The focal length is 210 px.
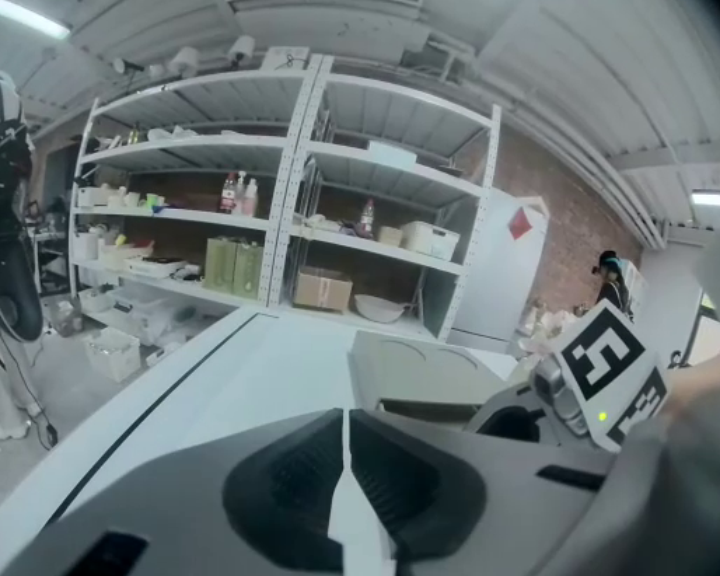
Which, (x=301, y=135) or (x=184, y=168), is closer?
(x=301, y=135)

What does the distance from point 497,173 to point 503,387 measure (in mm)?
2059

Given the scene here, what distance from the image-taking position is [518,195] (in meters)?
1.674

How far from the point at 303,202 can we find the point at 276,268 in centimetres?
72.7

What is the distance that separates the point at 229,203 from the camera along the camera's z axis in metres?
0.962

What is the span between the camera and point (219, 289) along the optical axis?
103.0cm

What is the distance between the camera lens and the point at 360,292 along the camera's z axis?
1.720 meters

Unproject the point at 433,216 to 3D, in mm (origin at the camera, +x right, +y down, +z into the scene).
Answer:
(589, -574, 1642)

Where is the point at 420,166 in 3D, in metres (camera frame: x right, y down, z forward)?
(0.302, -0.595, 0.962)

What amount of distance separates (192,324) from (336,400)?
5.252ft

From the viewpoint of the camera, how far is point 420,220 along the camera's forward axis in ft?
5.398

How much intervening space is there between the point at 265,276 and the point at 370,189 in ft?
3.335

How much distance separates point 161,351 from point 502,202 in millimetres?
2189

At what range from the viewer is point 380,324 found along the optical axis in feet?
3.835

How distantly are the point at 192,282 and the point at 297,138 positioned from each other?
3.279ft

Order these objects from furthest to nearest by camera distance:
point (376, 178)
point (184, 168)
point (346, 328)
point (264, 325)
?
point (184, 168) > point (376, 178) > point (346, 328) > point (264, 325)

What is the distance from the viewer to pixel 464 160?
5.275ft

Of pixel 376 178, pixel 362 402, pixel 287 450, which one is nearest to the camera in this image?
pixel 287 450

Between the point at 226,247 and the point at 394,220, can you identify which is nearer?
the point at 226,247

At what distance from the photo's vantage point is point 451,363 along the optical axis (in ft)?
1.084

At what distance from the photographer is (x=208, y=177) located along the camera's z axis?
1.442 m

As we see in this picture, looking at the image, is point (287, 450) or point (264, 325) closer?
point (287, 450)

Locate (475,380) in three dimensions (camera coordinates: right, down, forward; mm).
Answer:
(179, 137, 287)
